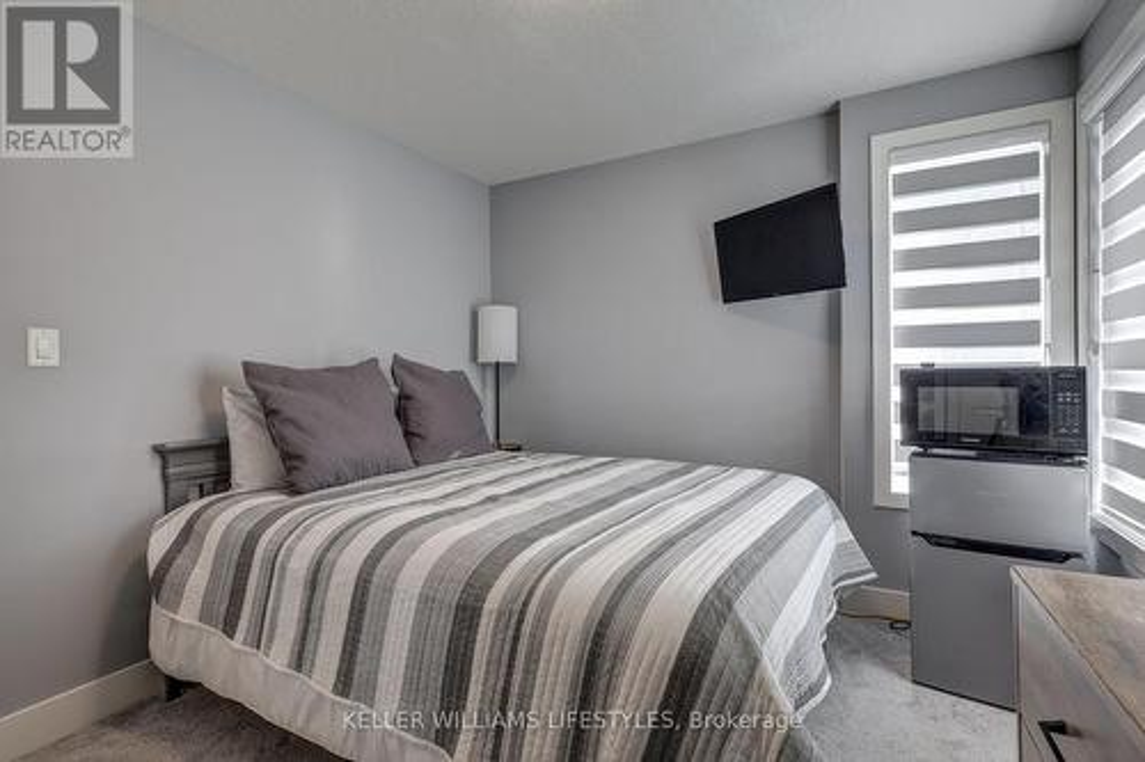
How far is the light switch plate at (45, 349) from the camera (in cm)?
176.2
